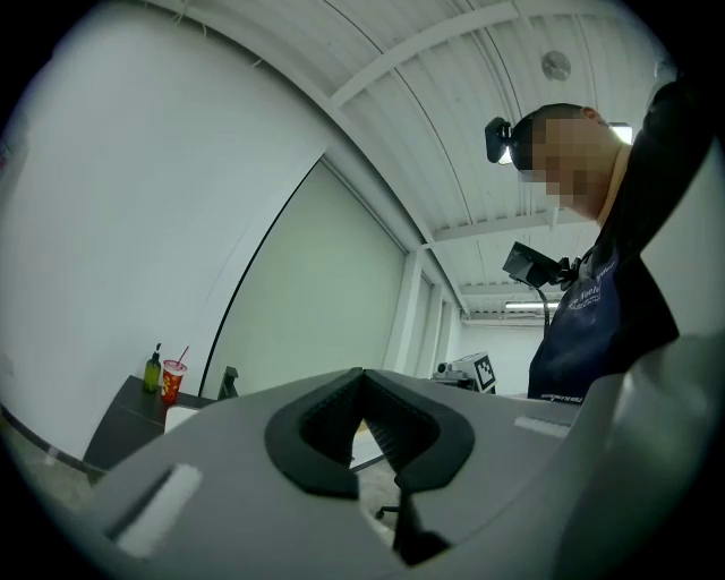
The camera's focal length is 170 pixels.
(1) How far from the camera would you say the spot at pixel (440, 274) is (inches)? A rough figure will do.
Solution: 104 in
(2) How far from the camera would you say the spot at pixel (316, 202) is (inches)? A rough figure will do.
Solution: 47 in
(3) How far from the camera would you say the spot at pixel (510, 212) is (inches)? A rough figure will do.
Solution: 57 in
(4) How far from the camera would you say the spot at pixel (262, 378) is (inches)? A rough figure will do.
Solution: 33 in
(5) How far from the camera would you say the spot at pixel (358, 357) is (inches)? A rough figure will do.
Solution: 57 in
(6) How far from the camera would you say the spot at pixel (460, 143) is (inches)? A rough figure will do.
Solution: 41 in
